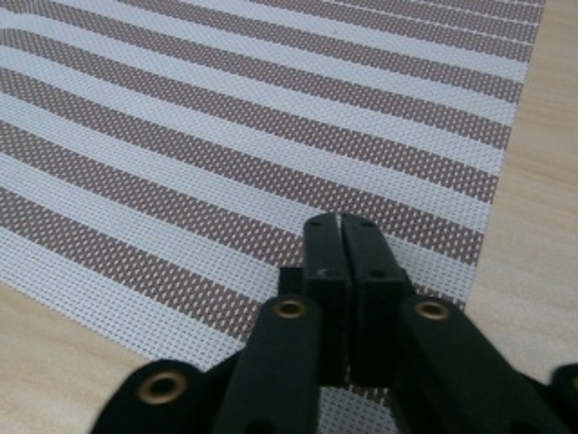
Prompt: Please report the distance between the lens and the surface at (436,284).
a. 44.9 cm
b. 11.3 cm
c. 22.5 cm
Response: b

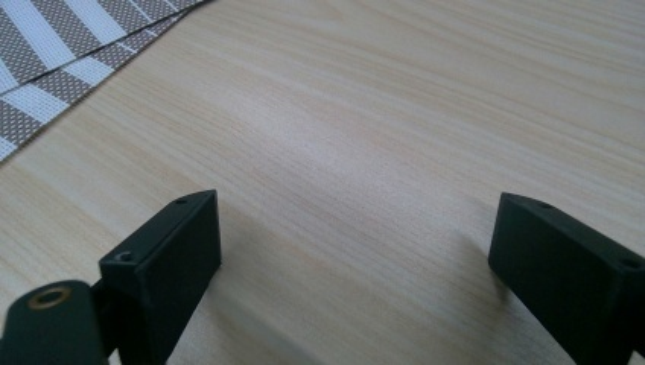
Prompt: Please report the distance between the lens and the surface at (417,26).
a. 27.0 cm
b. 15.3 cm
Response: b

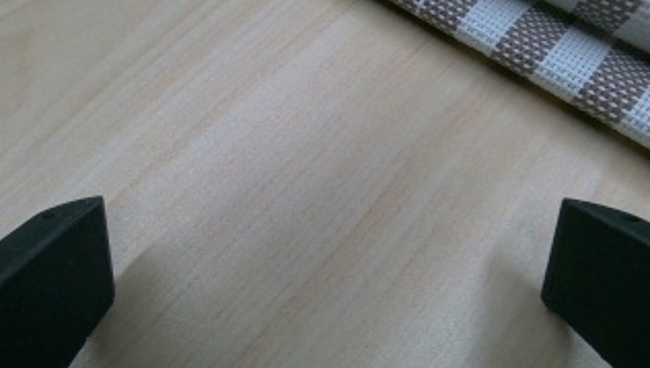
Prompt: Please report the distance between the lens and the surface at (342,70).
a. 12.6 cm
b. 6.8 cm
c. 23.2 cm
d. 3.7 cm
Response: a

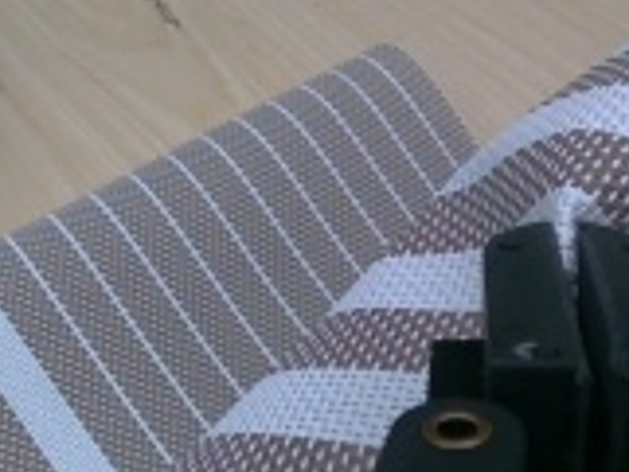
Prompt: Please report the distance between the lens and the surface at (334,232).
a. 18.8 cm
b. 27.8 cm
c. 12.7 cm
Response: b

